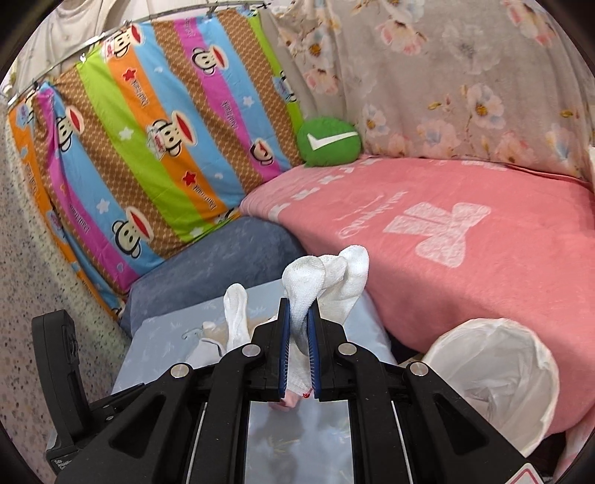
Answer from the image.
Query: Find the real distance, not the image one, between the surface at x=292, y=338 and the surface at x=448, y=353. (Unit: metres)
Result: 0.321 metres.
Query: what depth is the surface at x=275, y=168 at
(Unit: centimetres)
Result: 116.9 centimetres.
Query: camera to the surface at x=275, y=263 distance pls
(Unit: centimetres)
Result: 84.4 centimetres.
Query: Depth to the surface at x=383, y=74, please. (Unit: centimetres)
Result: 73.1 centimetres.
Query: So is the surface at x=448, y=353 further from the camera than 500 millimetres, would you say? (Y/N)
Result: N.
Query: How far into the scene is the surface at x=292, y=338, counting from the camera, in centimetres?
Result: 12.2 centimetres.
